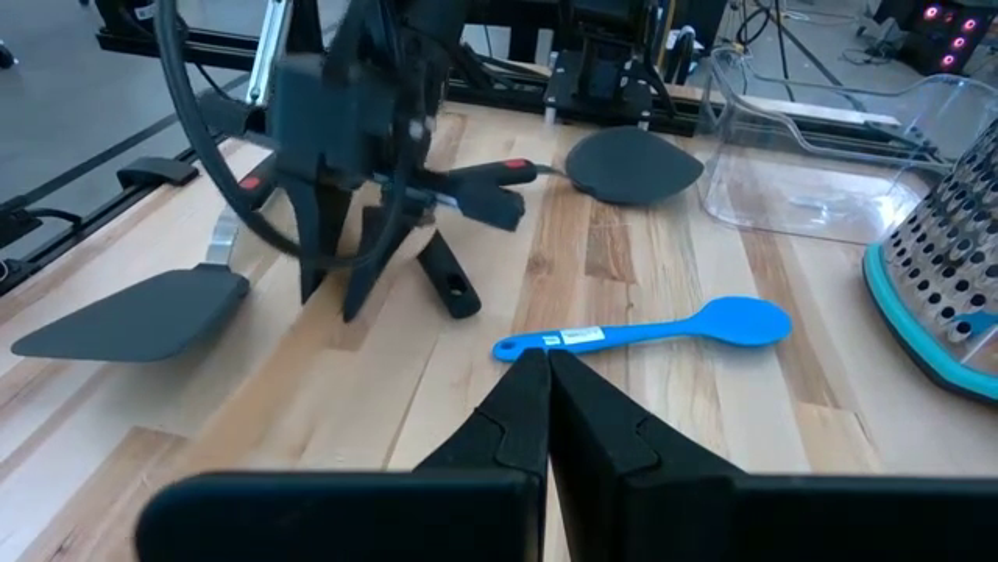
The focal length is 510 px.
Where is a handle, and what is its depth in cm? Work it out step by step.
Pixel: (580, 341)
Edges: (492, 350), (686, 328)
Size in the image = sqrt((686 - 492)^2 + (350 - 328)^2) = 195 px
Physical size: about 12.7 cm
Distance from the camera = focal length * physical size / size in the image = 510 * 12.7 / 195 = 33.2 cm
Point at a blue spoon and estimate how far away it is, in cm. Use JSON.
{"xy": [743, 320], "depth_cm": 33.7}
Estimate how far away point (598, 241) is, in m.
0.416
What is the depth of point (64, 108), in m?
2.308
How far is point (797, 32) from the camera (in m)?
4.509
